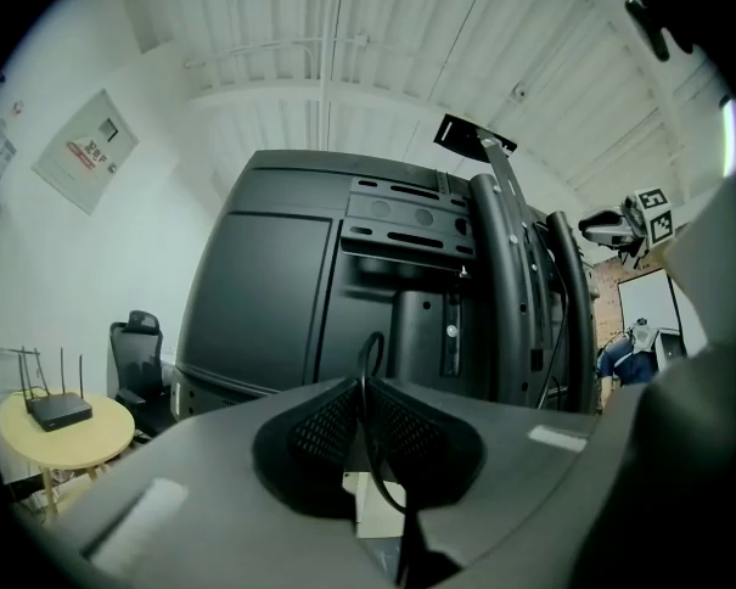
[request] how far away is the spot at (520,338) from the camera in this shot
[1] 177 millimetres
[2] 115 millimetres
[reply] [1] 177 millimetres
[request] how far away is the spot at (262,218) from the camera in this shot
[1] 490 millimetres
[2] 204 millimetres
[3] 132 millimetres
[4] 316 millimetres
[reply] [4] 316 millimetres
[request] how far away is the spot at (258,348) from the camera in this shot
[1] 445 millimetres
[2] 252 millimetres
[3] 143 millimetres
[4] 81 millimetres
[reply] [2] 252 millimetres
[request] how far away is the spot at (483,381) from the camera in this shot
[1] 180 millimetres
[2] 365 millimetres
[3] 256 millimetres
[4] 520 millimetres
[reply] [3] 256 millimetres
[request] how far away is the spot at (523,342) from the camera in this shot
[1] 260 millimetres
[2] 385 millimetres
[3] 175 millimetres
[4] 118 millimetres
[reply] [3] 175 millimetres
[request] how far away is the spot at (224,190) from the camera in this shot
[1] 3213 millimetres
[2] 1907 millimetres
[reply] [2] 1907 millimetres
